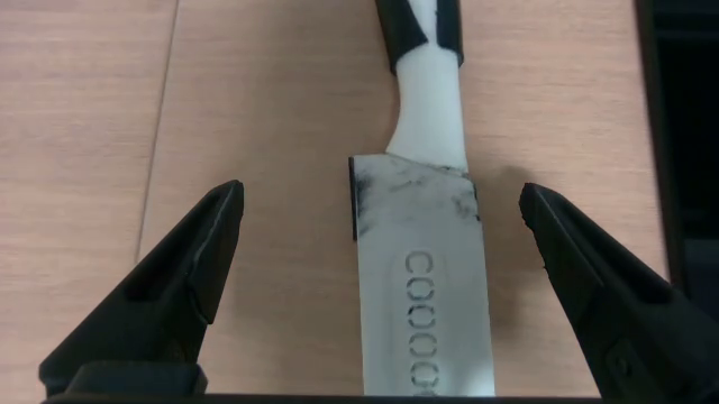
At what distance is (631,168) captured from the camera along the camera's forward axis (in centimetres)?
13.2

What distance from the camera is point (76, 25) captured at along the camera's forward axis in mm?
158

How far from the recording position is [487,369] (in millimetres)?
110

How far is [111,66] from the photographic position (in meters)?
0.15

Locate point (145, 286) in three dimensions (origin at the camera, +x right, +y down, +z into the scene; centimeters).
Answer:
(-4.6, 1.9, 7.8)

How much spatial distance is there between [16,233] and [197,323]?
0.11m

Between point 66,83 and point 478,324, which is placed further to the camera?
point 66,83

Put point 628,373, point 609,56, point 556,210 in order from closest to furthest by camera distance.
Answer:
point 628,373 → point 556,210 → point 609,56

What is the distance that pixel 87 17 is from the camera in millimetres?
159

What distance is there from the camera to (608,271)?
82 millimetres

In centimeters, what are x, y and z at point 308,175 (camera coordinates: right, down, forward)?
(-1.9, -0.9, 13.8)

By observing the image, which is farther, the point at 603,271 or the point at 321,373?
the point at 321,373

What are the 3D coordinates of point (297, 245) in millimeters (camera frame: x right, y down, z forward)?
(-22, 17, 132)

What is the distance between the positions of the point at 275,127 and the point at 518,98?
0.10 meters

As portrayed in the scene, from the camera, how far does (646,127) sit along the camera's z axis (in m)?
0.14

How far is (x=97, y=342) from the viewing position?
0.212ft

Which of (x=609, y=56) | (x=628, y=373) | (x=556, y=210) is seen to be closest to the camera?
(x=628, y=373)

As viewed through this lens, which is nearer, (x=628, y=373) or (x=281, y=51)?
(x=628, y=373)

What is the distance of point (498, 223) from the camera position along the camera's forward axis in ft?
0.43

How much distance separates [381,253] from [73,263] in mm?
116

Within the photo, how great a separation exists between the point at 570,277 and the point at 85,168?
0.17 m

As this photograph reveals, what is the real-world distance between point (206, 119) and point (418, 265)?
0.329 feet

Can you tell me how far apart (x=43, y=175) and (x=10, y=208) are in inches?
0.67
